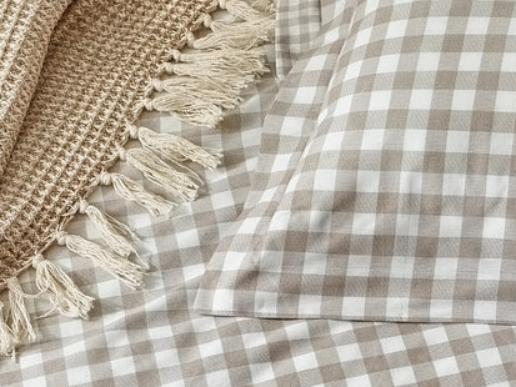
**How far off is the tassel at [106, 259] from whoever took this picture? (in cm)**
163 centimeters.

